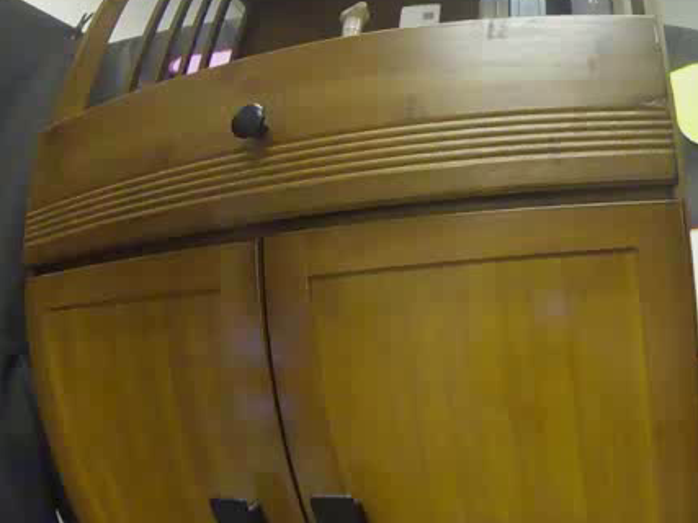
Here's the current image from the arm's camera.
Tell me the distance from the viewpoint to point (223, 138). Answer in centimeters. Around 38.7 centimeters
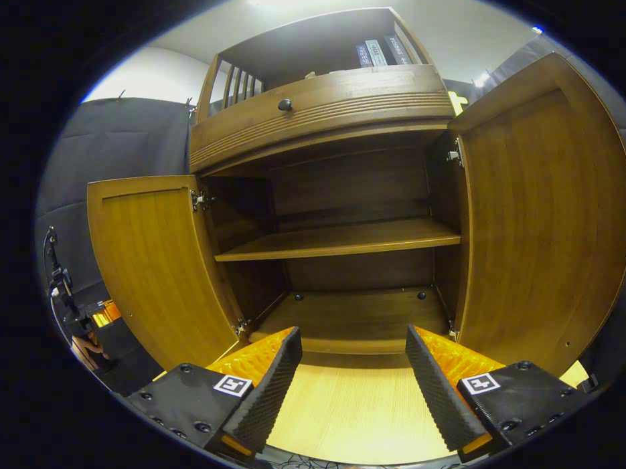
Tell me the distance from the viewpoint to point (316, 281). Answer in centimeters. Around 82.7 centimeters
